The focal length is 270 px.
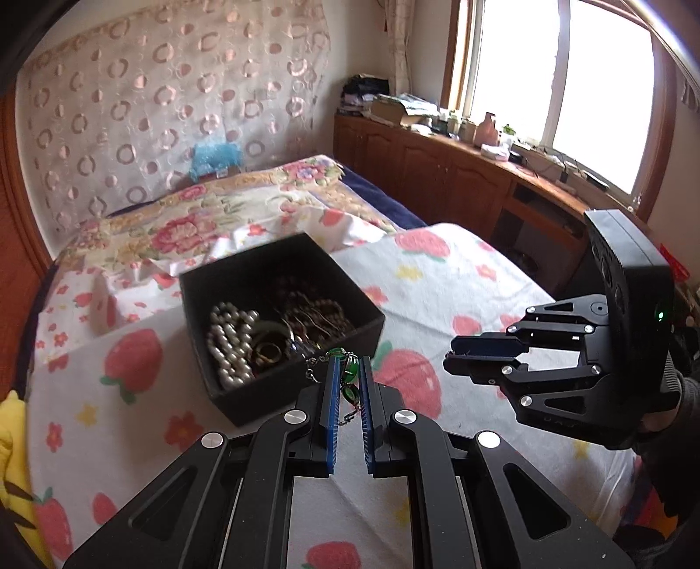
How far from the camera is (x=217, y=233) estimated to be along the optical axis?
2.739 ft

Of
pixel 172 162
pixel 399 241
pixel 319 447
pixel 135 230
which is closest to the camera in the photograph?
pixel 319 447

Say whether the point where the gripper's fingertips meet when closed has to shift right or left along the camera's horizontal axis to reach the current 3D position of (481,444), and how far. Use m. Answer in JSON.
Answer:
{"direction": "right", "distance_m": 0.034}

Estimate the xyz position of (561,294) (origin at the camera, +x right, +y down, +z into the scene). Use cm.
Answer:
(103.0, -1.6, 101.4)

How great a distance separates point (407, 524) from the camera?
13.0 centimetres

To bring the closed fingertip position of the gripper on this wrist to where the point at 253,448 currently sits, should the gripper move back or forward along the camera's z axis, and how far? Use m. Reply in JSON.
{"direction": "back", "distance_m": 0.073}

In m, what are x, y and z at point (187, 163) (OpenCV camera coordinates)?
(-1.148, -0.948, 1.470)

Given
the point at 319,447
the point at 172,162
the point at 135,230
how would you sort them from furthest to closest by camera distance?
the point at 172,162 > the point at 135,230 > the point at 319,447

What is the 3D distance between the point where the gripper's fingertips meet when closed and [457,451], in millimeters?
75

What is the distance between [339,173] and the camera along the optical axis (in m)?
1.21

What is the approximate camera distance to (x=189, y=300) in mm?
199

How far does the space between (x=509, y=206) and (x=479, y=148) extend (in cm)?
47.4

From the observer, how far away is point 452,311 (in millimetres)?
275

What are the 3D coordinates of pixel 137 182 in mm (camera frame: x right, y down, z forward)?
(-1463, -793, 1291)

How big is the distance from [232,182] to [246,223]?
15.10 inches

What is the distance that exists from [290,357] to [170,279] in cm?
65.2

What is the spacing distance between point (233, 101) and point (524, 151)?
1.90m

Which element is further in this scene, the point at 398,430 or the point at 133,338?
the point at 133,338

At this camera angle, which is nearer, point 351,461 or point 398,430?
point 398,430

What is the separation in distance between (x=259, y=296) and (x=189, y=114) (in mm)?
1865

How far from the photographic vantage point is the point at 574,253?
86.3 cm

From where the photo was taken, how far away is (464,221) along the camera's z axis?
1325mm

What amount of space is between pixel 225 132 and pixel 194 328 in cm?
194.4

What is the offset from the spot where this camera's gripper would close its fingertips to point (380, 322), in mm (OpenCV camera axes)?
(21, -18, 54)

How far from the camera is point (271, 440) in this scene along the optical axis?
62 mm

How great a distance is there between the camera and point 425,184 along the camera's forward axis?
1.45 meters

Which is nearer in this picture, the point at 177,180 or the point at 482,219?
the point at 482,219
